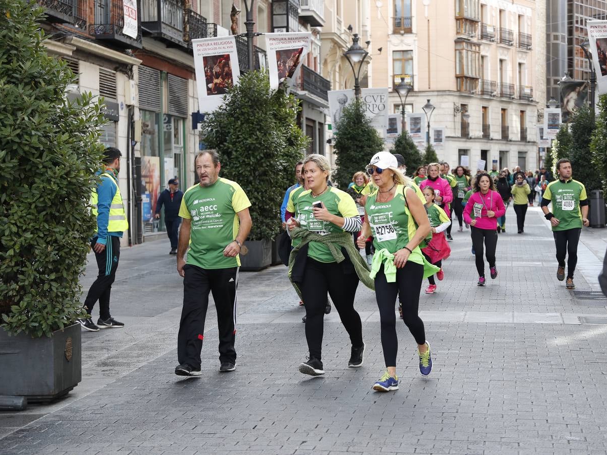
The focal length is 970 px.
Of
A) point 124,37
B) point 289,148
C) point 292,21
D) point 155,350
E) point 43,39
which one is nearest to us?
point 43,39

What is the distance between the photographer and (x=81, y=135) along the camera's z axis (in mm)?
7096

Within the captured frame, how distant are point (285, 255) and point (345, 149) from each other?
19228mm

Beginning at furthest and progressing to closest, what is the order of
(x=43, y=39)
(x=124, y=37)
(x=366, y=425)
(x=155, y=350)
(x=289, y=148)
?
(x=124, y=37), (x=289, y=148), (x=155, y=350), (x=43, y=39), (x=366, y=425)

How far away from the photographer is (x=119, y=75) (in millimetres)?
23450

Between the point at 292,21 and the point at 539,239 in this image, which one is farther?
the point at 292,21

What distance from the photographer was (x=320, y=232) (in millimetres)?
7729

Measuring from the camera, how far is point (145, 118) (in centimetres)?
2548

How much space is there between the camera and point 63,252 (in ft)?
22.3

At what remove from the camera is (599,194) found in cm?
2823

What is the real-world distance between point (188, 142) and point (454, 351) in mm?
21102

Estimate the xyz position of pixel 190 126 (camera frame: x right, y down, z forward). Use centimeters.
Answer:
(-336, -302, 2903)

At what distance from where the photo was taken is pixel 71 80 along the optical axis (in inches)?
278

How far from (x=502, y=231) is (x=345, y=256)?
829 inches

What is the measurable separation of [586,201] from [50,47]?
10.8 m

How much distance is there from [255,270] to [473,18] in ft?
200

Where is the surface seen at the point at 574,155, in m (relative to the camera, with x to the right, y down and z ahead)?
(8.48, -2.26, 30.33)

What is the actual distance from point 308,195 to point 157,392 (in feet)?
6.58

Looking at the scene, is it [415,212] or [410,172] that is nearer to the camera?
[415,212]

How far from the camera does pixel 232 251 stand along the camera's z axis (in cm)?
769

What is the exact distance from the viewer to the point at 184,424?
611 centimetres

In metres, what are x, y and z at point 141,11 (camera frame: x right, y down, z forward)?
(-4.03, -5.36, 24.20)

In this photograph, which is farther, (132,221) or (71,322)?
(132,221)
